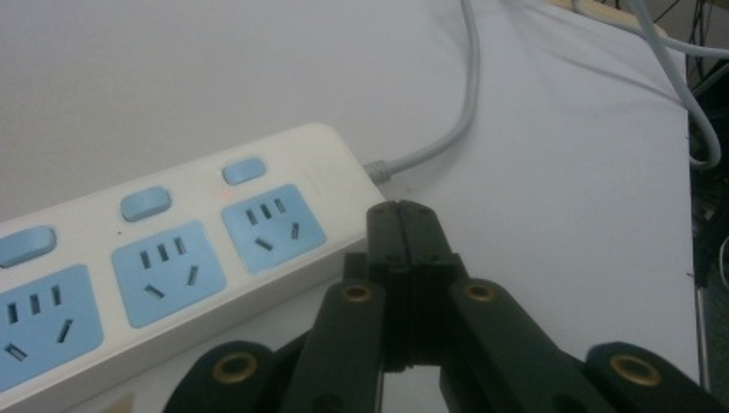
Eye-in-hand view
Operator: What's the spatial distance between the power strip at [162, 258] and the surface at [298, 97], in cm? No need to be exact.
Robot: 14 centimetres
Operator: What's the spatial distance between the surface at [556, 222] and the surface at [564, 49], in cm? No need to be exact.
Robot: 19 centimetres
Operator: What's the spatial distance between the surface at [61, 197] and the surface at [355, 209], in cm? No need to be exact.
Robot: 15 centimetres
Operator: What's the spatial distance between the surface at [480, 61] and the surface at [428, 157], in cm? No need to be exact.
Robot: 13 centimetres
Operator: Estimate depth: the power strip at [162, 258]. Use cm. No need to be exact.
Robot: 14 centimetres
